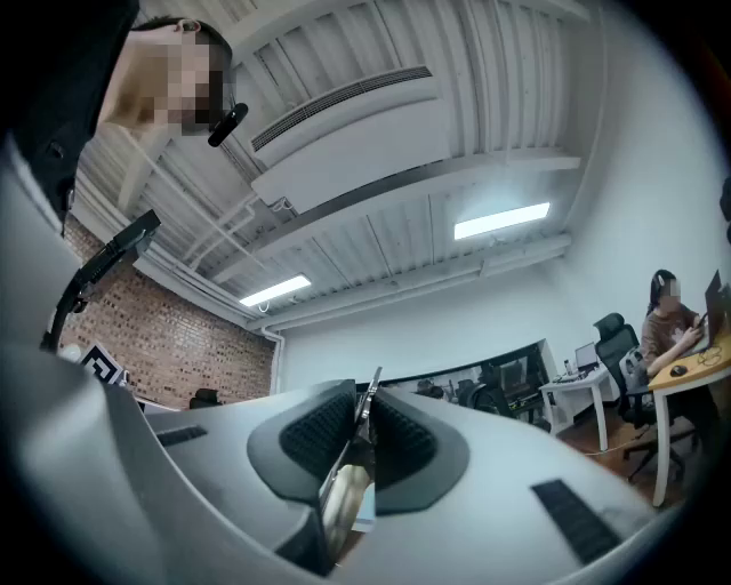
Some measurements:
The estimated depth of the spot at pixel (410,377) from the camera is 221.4 centimetres.
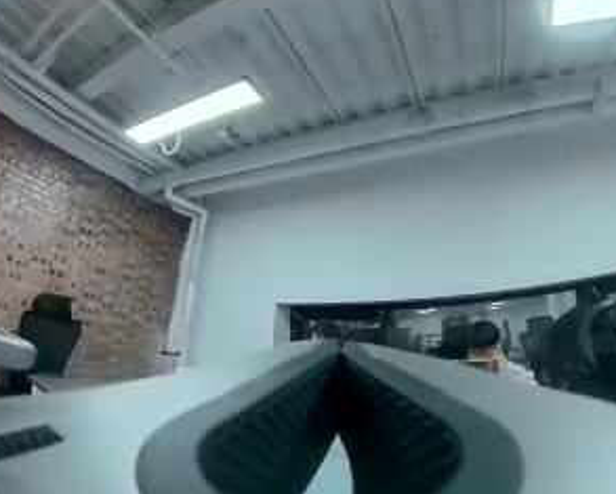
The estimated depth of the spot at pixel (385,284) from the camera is 243.4 centimetres.
